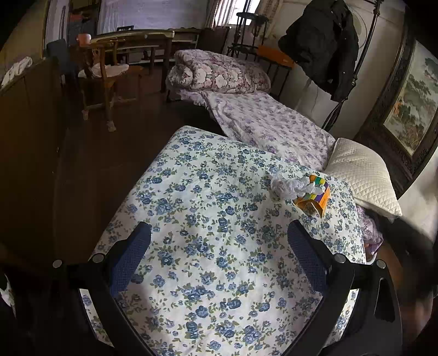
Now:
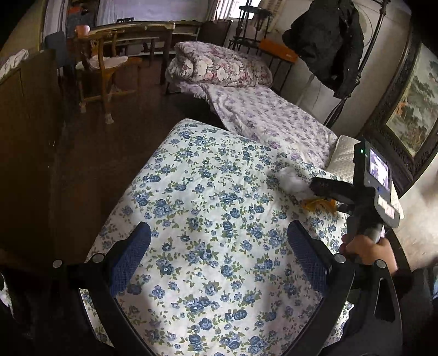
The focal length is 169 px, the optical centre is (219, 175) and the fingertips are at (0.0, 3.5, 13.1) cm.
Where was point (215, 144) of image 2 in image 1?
[212, 148]
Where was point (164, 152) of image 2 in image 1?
[165, 157]
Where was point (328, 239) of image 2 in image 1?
[321, 235]
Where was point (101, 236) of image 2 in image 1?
[108, 231]
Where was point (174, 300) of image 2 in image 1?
[173, 289]
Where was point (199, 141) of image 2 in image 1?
[198, 146]
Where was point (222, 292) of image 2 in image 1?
[217, 281]
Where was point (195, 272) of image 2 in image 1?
[193, 263]
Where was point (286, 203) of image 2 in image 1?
[279, 202]
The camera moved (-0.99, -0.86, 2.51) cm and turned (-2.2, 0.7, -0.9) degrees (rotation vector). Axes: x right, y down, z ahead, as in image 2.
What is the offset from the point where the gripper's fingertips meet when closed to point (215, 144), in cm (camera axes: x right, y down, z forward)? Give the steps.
Match in image 1: (212, 148)
Lens distortion: small
Without the rotation = (212, 148) rotated by (2.2, -0.7, 0.9) degrees = (210, 141)
Parallax in x = 210 - 215 = -5 px, too small to triangulate
Depth by eye ≈ 32.8 cm
Right of the camera ≈ -0.8 cm
Down from the camera ≈ -6.2 cm
Offset = (right, down, depth) - fingertips = (-0.8, -6.2, 32.8) - (0.0, 3.5, 13.1) = (-0.8, -9.7, 19.7) cm
Between the fingers? no
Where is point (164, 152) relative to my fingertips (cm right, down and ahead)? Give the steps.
Match in image 1: (165, 157)
Lens distortion: small
Without the rotation = (165, 157) rotated by (2.2, -0.7, 0.9) degrees = (163, 149)
Parallax in y = 149 - 152 = -3 px, too small to triangulate
Depth by eye ≈ 28.0 cm
Right of the camera ≈ -9.5 cm
Down from the camera ≈ -4.0 cm
Offset = (right, down, depth) - fingertips = (-9.5, -4.0, 28.0) - (0.0, 3.5, 13.1) = (-9.5, -7.5, 14.9) cm
Between the fingers? no
